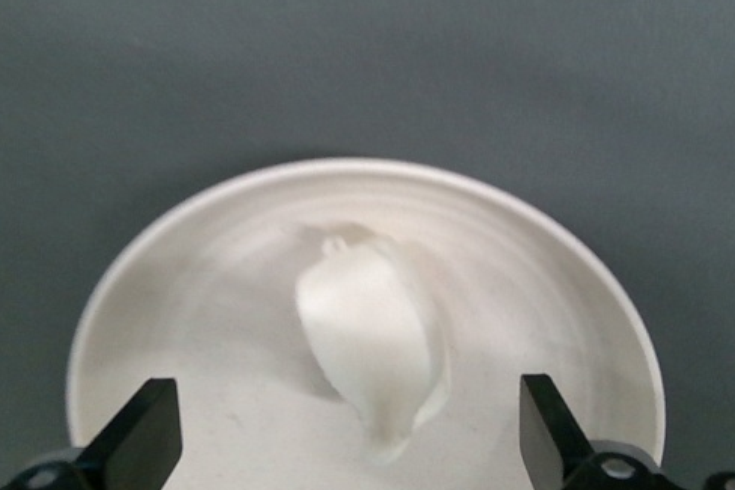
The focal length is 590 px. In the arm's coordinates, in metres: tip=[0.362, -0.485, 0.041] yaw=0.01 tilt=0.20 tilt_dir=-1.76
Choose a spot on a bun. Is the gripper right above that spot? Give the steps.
Bun: pixel (371, 346)
Where the gripper would land: (362, 348)
Offset right in the picture ≈ 0.003 m
Offset up in the picture ≈ 0.001 m
Picture right, in the arm's axes = (cos(yaw), sin(yaw)) = (cos(0.01), sin(0.01)) = (1.000, 0.010)
Picture up, in the arm's axes = (-sin(yaw), cos(yaw)) = (-0.010, 1.000)
Move = offset right · picture right + offset up · picture up = 0.003 · (1.000, 0.010) + 0.001 · (-0.010, 1.000) = (0.003, 0.001) m
Goal = tip + move = (0.362, -0.485) + (0.003, 0.001) = (0.365, -0.484) m
Distance to move = √(0.003² + 0.001²) = 0.003 m
Lined up (within 0.02 m)? 0.003 < 0.02, so yes
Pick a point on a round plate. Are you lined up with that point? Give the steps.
Round plate: pixel (205, 263)
Where the gripper would land: (362, 348)
Offset right in the picture ≈ -0.051 m
Offset up in the picture ≈ 0.031 m
Picture right, in the arm's axes = (cos(yaw), sin(yaw)) = (cos(0.01), sin(0.01)) = (1.000, 0.010)
Picture up, in the arm's axes = (-sin(yaw), cos(yaw)) = (-0.010, 1.000)
Move = offset right · picture right + offset up · picture up = -0.051 · (1.000, 0.010) + 0.031 · (-0.010, 1.000) = (-0.051, 0.030) m
Goal = tip + move = (0.362, -0.485) + (-0.051, 0.030) = (0.311, -0.455) m
Distance to move = √((-0.051)² + 0.030²) = 0.059 m
Lined up (within 0.02 m)? 0.059 ≥ 0.02, so no
